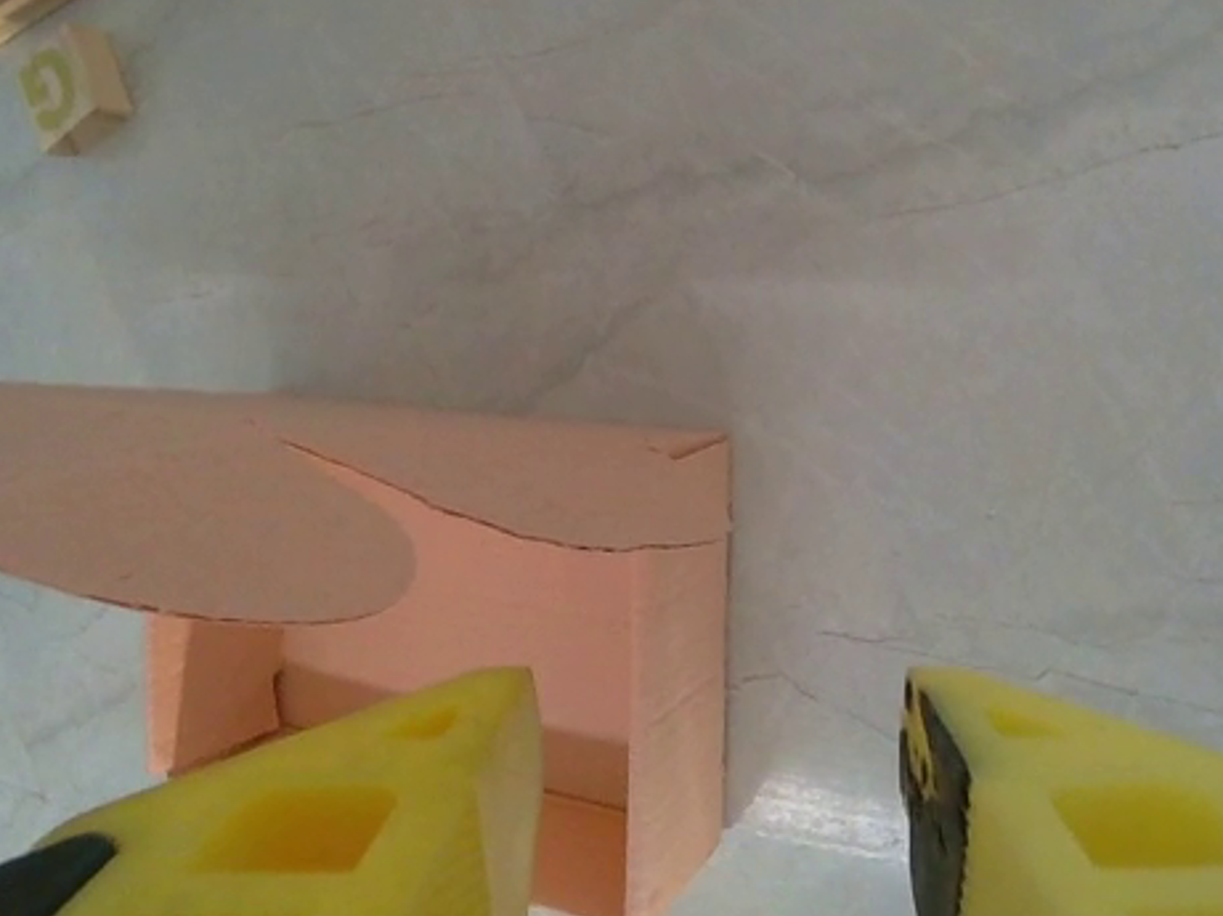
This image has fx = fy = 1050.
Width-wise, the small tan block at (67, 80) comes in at 1.2 inches.
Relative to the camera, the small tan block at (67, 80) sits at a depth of 12.6 inches.
